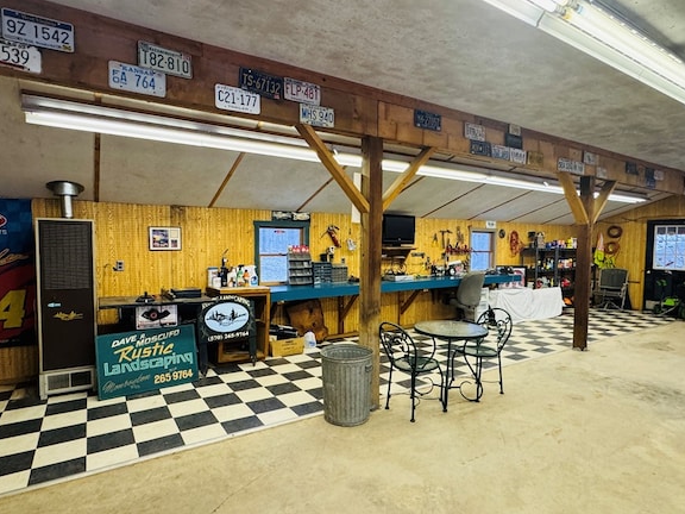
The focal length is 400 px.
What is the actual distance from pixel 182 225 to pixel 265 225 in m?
1.13

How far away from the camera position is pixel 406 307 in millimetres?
7079

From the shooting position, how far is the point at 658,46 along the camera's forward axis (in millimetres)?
2527

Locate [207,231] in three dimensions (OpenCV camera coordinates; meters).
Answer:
(-1.79, -0.34, 5.35)

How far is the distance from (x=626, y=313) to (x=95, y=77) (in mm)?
10348

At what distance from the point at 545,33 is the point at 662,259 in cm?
901

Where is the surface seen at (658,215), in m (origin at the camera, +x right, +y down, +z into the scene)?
(7.23, -0.94, 8.90)

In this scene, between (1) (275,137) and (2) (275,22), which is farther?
(1) (275,137)

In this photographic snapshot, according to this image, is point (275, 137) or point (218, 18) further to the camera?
point (275, 137)

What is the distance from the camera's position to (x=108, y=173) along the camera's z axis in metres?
4.15

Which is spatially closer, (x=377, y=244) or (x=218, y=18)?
(x=218, y=18)

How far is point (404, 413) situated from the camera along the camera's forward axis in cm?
352

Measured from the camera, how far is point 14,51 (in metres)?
2.11

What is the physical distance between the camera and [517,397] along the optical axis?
3.86 meters

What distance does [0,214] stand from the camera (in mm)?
4226

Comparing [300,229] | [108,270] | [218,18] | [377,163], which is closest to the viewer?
[218,18]

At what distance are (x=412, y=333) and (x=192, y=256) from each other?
3.81 meters

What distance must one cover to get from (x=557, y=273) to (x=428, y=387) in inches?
241

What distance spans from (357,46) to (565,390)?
12.5ft

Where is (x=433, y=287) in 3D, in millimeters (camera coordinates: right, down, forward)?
(1522, 507, 6563)

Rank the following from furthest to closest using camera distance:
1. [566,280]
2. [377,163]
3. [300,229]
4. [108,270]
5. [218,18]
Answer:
[566,280] → [300,229] → [108,270] → [377,163] → [218,18]

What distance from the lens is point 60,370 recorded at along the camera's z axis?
389cm

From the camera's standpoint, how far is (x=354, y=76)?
10.1 feet
